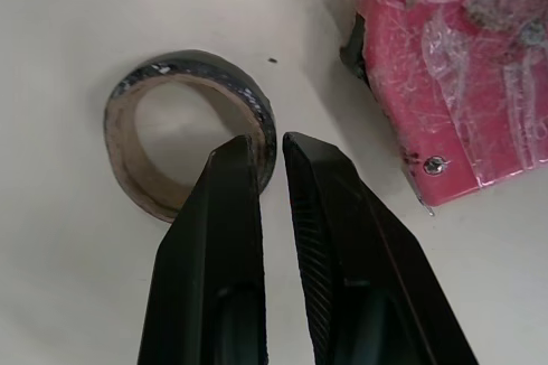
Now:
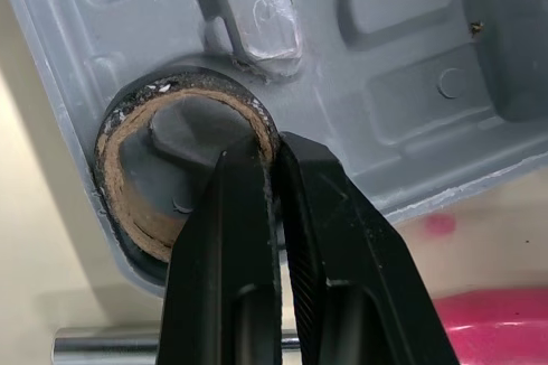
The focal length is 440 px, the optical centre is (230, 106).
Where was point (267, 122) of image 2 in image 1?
moved
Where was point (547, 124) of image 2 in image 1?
out of view
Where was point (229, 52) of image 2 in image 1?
moved
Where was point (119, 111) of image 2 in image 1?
moved
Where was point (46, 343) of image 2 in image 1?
out of view
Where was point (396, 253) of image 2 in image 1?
on the gripper
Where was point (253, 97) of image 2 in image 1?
moved
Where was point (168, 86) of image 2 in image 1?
moved
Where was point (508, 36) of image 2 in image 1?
out of view
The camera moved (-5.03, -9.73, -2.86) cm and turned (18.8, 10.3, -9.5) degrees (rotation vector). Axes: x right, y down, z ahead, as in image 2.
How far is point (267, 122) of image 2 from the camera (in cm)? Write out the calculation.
In image 1: it moved, so can't triangulate
Estimated depth ≈ 9.7 cm
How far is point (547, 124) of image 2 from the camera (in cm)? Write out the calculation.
In image 1: out of view, so can't triangulate
Estimated depth ≈ 10.5 cm
